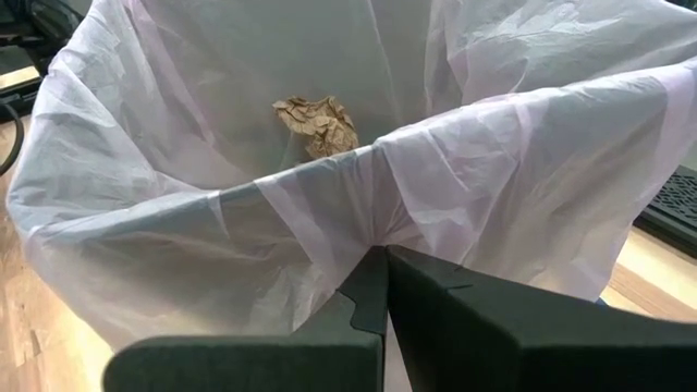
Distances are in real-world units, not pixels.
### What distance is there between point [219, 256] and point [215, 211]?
0.7 inches

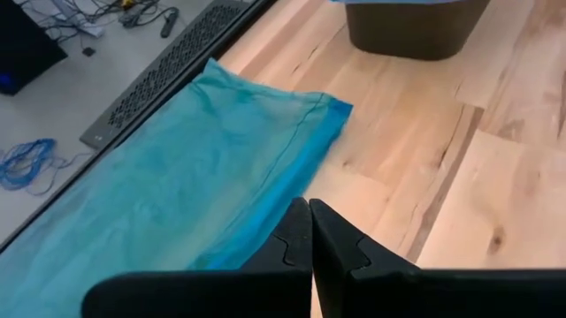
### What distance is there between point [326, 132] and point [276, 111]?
2.6 inches

